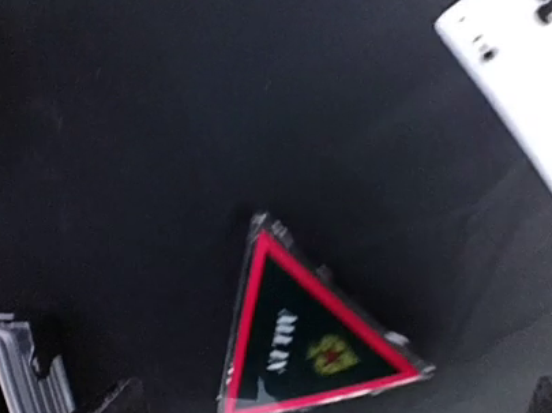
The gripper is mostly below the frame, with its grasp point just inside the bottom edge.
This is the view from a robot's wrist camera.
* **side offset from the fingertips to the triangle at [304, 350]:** Left 0.4 inches
